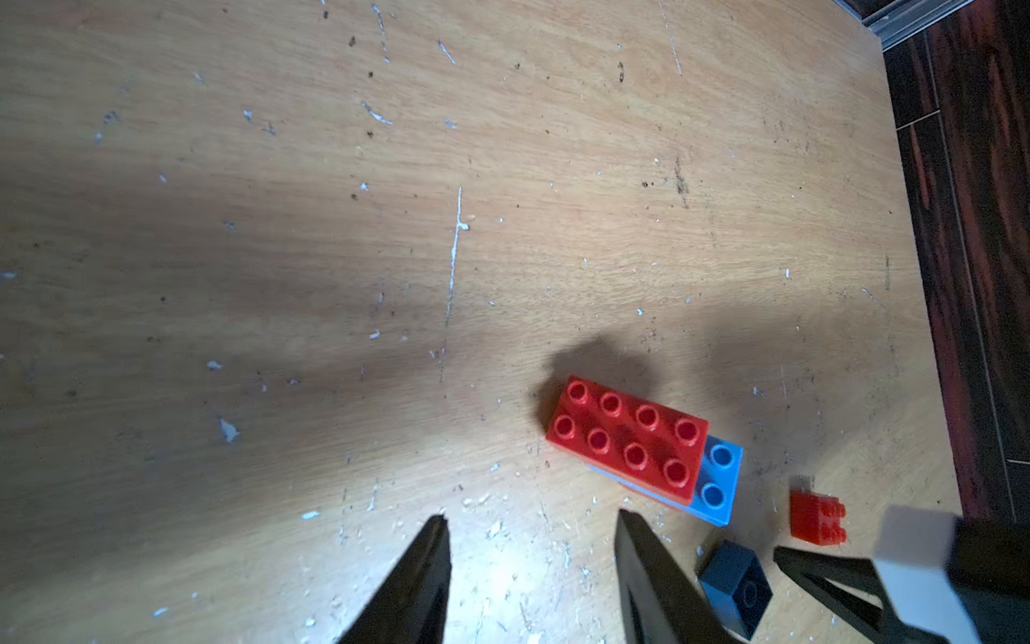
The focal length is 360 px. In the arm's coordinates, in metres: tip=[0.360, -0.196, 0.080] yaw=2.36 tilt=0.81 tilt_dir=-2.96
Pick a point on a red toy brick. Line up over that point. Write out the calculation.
Red toy brick: pixel (629, 440)
Going straight down, the gripper lands at: (442, 477)
Offset right in the image ≈ 0.069 m
Offset up in the image ≈ 0.014 m
Image right, in the arm's axes = (cos(yaw), sin(yaw)) = (cos(2.36), sin(2.36)) = (-0.710, 0.704)
Image up, in the arm's axes = (-sin(yaw), cos(yaw)) = (-0.704, -0.710)
Move = offset right × image right + offset up × image up = 0.069 × (-0.710, 0.704) + 0.014 × (-0.704, -0.710) = (-0.059, 0.039) m
Goal = tip + move = (0.360, -0.196) + (-0.059, 0.039) = (0.301, -0.157) m
Distance to move = √((-0.059)² + 0.039²) = 0.071 m
Already lined up (within 0.02 m)? 0.071 ≥ 0.02, so no
